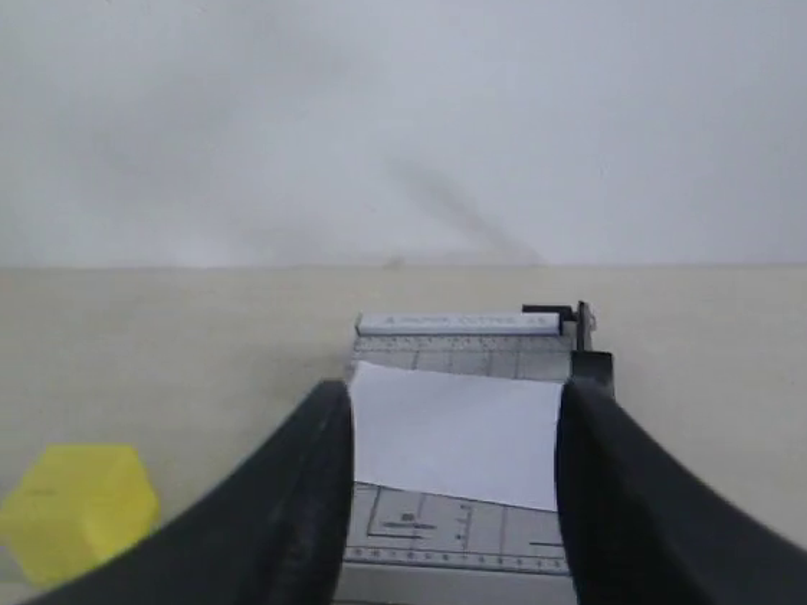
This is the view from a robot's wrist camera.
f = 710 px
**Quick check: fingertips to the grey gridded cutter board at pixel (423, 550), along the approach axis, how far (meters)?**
0.215 m

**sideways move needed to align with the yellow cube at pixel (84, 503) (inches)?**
left 8.5 in

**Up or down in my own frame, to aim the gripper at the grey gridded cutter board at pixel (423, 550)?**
down

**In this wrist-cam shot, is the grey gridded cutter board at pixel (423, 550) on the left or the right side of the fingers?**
left

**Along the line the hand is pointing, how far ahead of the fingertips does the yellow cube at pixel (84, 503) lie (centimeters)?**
24.0 cm

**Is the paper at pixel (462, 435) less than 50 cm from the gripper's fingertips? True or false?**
true

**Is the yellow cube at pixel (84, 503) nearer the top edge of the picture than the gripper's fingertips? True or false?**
false

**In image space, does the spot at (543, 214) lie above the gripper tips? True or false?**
true

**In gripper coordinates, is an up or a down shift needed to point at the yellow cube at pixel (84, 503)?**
down

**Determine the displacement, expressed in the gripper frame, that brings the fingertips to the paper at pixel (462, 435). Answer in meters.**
right 0.007 m; down 0.219 m; forward 0.299 m

